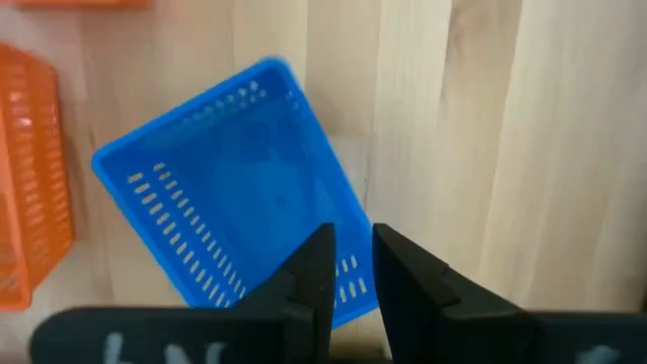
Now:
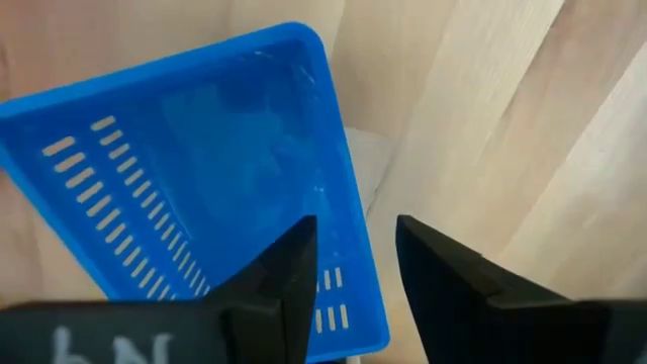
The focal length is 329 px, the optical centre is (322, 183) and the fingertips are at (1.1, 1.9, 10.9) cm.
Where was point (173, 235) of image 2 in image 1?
[215, 248]
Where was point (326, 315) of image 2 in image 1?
[348, 289]
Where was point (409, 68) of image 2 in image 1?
[361, 81]
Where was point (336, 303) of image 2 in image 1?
[354, 279]
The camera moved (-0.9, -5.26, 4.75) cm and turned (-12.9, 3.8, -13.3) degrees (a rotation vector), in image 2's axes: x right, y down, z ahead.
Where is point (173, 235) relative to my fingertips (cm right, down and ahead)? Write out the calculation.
Match in image 1: (215, 248)
Lens distortion: small
With the camera's turn undone = (215, 248) rotated by (12.9, -3.8, 13.3) degrees = (188, 145)
Parallax in y = 145 - 235 = -90 px
Pixels from centre = 145 - 183 = -38 px
Depth = (focal length * move down - pixels from centre * move ahead) / parallax = (329 * (-5.26) - (-38) * 4.75) / (-90) = (-1730.54 - (-180.5)) / (-90) = -1550.04 / (-90) = 17.2 cm
Right of the camera = (x - centre x) * depth / focal length = (173 - 322) * 17.2 / 329 = -7.8 cm
Down from the camera = (y - centre y) * depth / focal length = (235 - 183) * 17.2 / 329 = 2.7 cm
Offset = (right, down, depth) - fingertips = (-7.8, 2.7, 17.2) - (1.1, 1.9, 10.9) = (-8.9, 0.8, 6.3) cm
If I closed now, would that point be between the fingertips? no
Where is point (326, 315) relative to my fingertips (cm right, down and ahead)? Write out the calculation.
Match in image 1: (348, 289)
Lens distortion: small
With the camera's turn undone = (348, 289) rotated by (12.9, -3.8, 13.3) degrees = (310, 213)
Parallax in y = 213 - 315 = -102 px
Pixels from centre = 213 - 183 = 30 px
Depth = (focal length * move down - pixels from centre * move ahead) / parallax = (329 * (-5.26) - 30 * 4.75) / (-102) = (-1730.54 - 142.5) / (-102) = -1873.04 / (-102) = 18.4 cm
Right of the camera = (x - centre x) * depth / focal length = (326 - 322) * 18.4 / 329 = 0.2 cm
Down from the camera = (y - centre y) * depth / focal length = (315 - 183) * 18.4 / 329 = 7.4 cm
Offset = (right, down, depth) - fingertips = (0.2, 7.4, 18.4) - (1.1, 1.9, 10.9) = (-0.9, 5.5, 7.5) cm
If I closed now, would that point be between the fingertips? no
